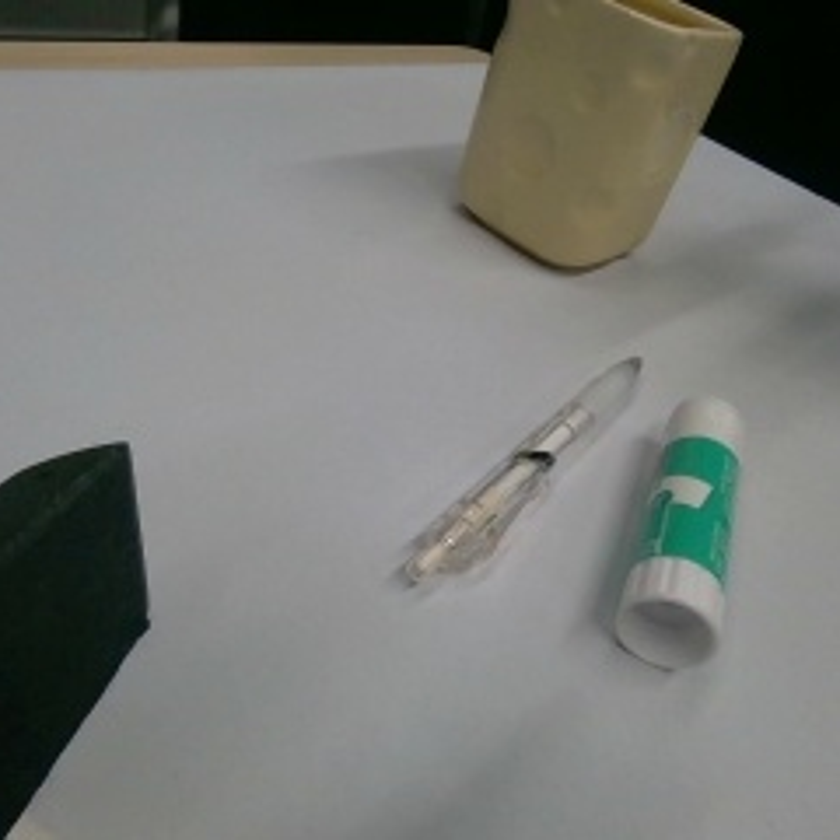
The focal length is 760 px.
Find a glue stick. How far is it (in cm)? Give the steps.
Position in the image: (670, 621)
Opposite edges: (645, 521), (726, 543)
Span in the image = sqrt((726 - 645)**2 + (543 - 521)**2) = 84 px
Actual span ~ 2.2 cm
Distance from the camera = focal length * actual span / span in the image = 760 * 2.2 / 84 = 19.9 cm
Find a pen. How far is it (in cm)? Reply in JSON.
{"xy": [456, 544], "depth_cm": 20.1}
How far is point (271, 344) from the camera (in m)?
0.257
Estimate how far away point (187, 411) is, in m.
0.223
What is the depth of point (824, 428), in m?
0.315
